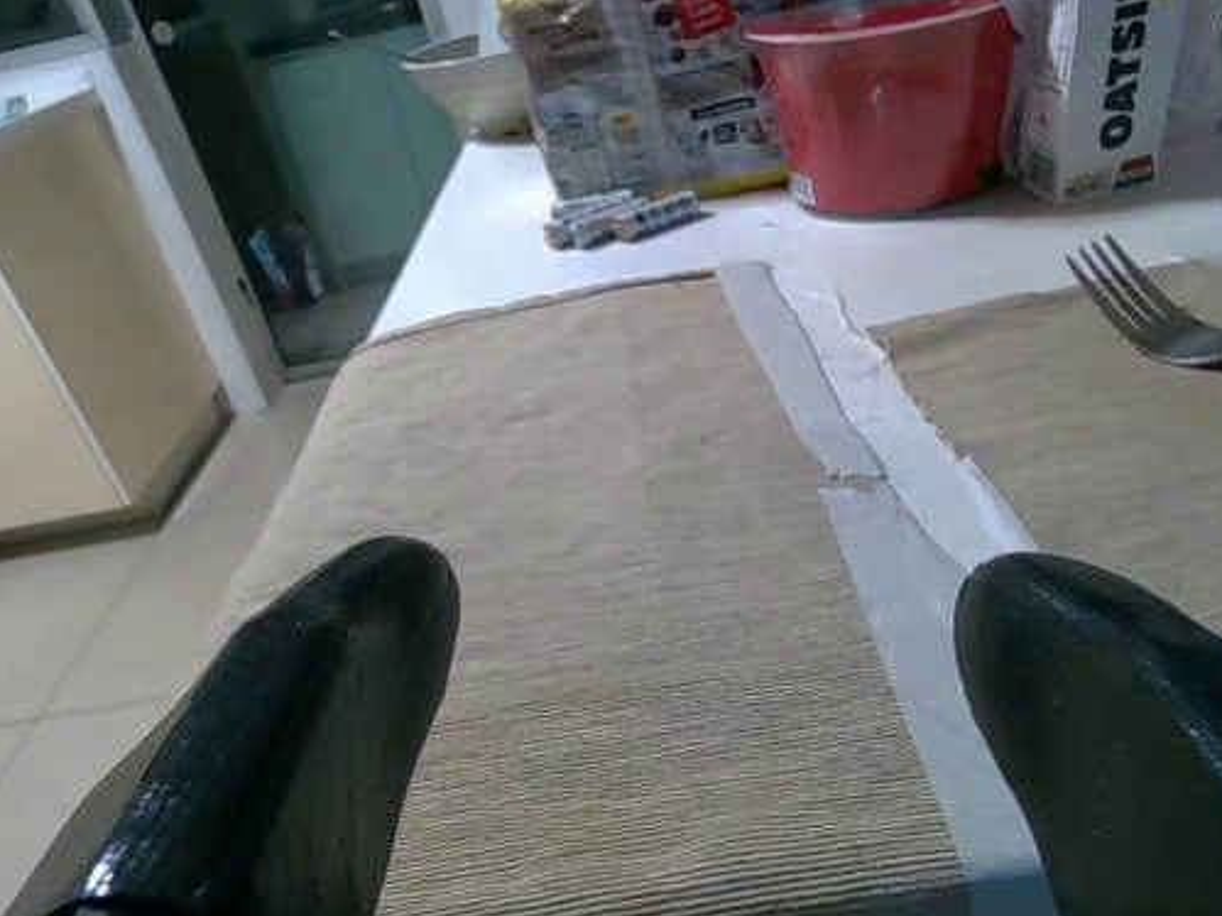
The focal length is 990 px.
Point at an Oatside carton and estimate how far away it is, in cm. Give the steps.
Location: (1105, 52)
Edges: (1030, 43), (1175, 68)
Size in pixels = √((1175 − 1030)² + (68 − 43)²) = 147 px
Physical size ≈ 5.8 cm
Distance from the camera = focal length × physical size / size in pixels = 990 × 5.8 / 147 = 39.1 cm
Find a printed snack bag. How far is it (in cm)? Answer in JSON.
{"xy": [637, 62], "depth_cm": 50.4}
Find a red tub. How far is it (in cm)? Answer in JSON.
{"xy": [895, 101], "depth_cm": 42.4}
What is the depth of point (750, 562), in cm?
25.6
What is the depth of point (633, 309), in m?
0.419
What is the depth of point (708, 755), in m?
0.203
